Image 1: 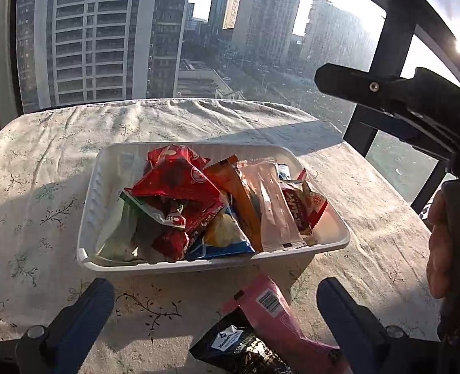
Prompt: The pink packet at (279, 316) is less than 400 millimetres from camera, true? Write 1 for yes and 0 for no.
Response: 1

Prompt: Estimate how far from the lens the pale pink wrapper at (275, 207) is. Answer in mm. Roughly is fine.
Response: Around 249 millimetres.

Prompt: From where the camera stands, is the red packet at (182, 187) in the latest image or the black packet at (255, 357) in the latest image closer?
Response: That's the black packet.

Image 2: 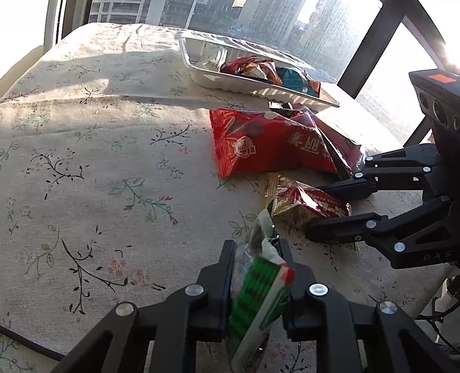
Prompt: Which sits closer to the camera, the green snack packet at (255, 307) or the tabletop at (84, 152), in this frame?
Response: That's the green snack packet.

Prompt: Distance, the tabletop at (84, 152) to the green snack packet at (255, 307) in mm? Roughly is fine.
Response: Straight line: 163 millimetres.

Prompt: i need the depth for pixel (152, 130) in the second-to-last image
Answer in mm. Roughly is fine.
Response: 414 millimetres or so.

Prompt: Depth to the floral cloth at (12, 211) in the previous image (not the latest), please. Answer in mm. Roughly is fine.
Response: 210 millimetres or so.

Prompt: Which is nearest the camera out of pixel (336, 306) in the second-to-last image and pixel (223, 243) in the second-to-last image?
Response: Pixel (336, 306) in the second-to-last image is closer.

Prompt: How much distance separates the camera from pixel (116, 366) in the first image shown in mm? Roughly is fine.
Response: I'd estimate 131 millimetres.

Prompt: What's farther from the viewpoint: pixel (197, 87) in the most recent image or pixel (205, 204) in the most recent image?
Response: Pixel (197, 87) in the most recent image is further.

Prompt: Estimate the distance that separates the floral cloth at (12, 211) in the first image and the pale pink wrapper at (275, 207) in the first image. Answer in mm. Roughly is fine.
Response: I'd say 305 millimetres.

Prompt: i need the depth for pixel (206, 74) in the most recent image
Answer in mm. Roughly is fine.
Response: Pixel (206, 74) in the most recent image sits about 265 millimetres away.

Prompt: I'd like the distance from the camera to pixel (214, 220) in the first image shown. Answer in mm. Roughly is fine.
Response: Close to 225 millimetres.

